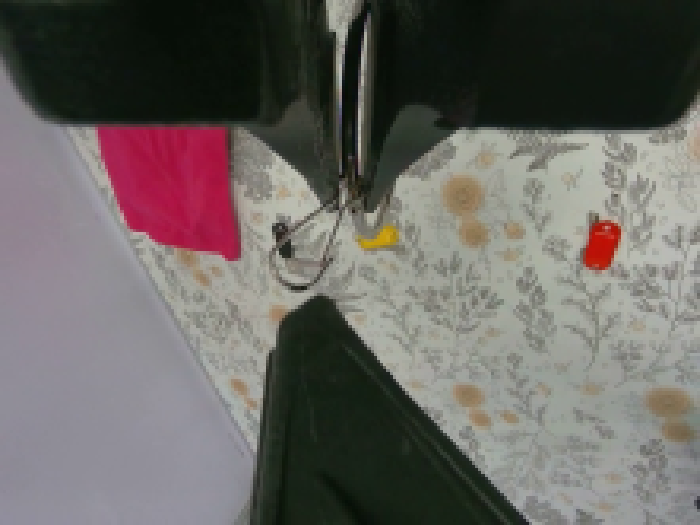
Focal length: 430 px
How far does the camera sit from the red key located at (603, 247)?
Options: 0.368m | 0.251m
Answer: 0.368m
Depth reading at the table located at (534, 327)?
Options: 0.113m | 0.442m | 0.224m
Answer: 0.442m
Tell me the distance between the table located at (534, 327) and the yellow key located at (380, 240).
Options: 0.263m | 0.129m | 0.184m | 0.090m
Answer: 0.184m
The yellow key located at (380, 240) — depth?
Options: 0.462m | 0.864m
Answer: 0.462m
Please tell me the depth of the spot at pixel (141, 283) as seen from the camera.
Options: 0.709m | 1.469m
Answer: 0.709m
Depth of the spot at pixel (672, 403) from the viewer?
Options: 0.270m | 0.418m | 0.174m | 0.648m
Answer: 0.418m
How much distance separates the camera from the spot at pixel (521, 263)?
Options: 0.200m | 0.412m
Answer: 0.412m
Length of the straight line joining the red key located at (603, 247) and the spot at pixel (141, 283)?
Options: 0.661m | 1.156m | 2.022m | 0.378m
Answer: 0.661m
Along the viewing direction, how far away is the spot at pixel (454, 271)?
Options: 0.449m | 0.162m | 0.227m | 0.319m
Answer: 0.449m
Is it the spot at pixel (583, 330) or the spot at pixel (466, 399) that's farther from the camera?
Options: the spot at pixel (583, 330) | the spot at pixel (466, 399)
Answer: the spot at pixel (466, 399)
